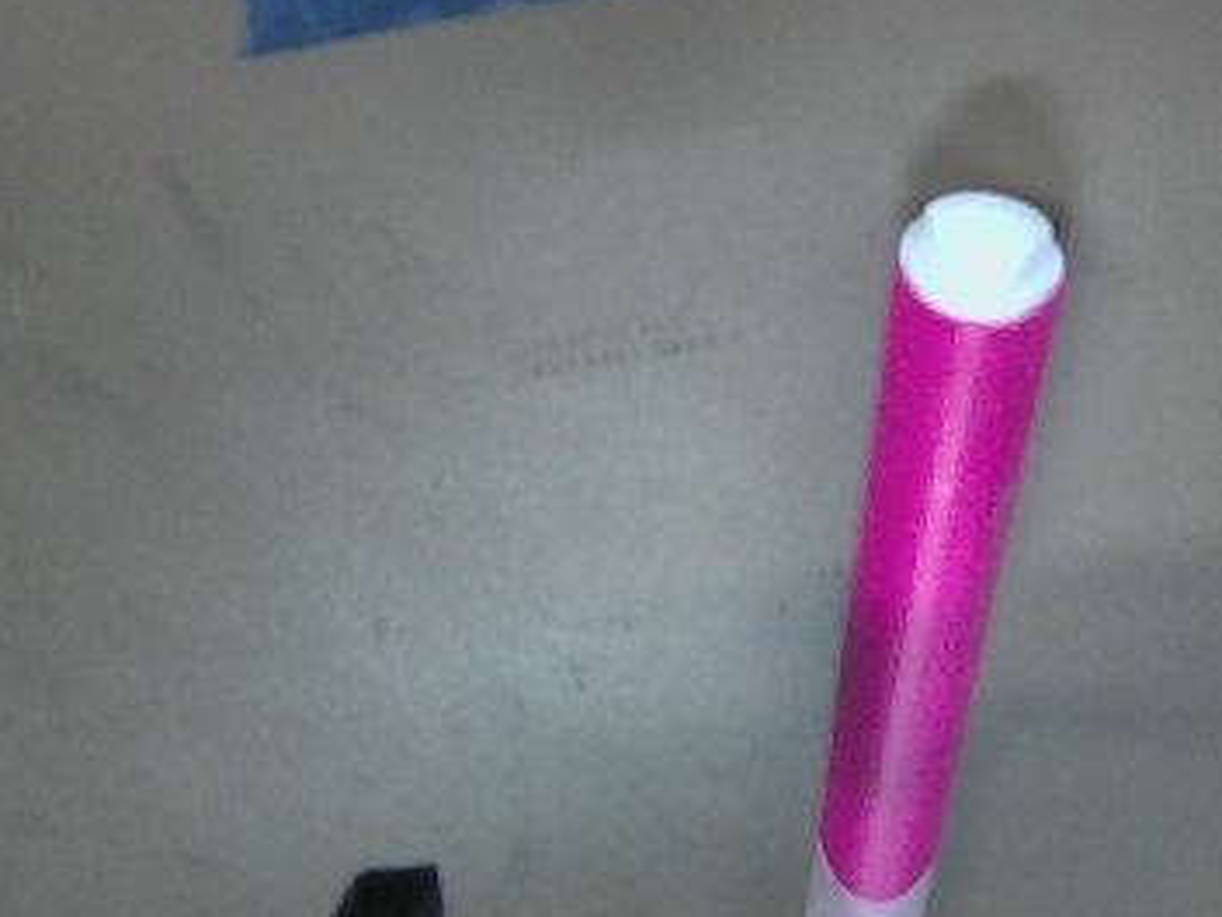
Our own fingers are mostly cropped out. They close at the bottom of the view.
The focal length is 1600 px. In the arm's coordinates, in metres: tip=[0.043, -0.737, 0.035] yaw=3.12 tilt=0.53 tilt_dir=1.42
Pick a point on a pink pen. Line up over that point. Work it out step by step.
Pink pen: at (977, 307)
Where the gripper would land: (932, 716)
Gap right in the image ≈ 0.003 m
Gap up in the image ≈ 0.058 m
Image right, in the arm's axes = (cos(yaw), sin(yaw)) = (cos(3.12), sin(3.12)) = (-1.000, 0.022)
Image up, in the arm's axes = (-sin(yaw), cos(yaw)) = (-0.022, -1.000)
Move = gap right * image right + gap up * image up = 0.003 * (-1.000, 0.022) + 0.058 * (-0.022, -1.000) = (-0.004, -0.058) m
New position = tip + move = (0.043, -0.737) + (-0.004, -0.058) = (0.039, -0.795) m
Distance to move = sqrt((-0.004)^2 + (-0.058)^2) = 0.058 m
Lined up to begin with (within 0.02 m)? 0.058 >= 0.02, so no
